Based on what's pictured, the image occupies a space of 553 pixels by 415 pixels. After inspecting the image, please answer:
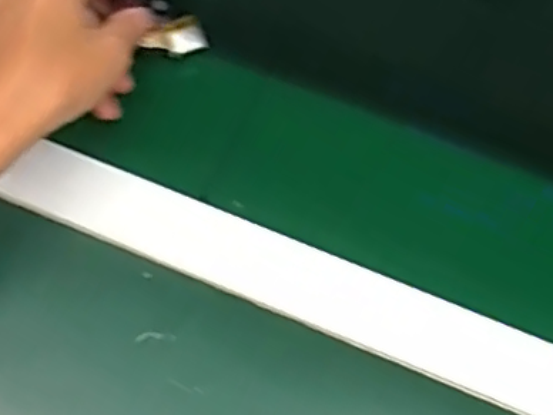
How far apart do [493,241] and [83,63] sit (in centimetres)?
25.1

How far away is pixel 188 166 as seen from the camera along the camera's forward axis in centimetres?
45.3

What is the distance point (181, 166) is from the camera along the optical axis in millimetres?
452

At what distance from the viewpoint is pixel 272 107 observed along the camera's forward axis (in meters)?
0.46

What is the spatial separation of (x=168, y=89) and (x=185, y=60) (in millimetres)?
23

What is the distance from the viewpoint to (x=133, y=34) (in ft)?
1.46

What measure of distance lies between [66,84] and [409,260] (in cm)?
22.0

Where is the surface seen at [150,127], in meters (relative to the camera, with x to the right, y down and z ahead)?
(-0.073, -0.046, 0.455)

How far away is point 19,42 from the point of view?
0.38 m

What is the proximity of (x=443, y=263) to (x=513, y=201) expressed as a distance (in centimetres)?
5.4

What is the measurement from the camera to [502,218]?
46.8cm

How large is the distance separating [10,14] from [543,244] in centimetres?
31.6

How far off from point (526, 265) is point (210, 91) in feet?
0.69

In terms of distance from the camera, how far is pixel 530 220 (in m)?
0.47

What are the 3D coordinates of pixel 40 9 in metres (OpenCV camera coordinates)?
(-0.116, -0.098, 0.385)

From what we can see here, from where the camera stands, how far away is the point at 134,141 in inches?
17.57

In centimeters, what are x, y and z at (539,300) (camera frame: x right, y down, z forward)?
(14.7, 5.1, 45.8)

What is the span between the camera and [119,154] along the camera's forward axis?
0.44m
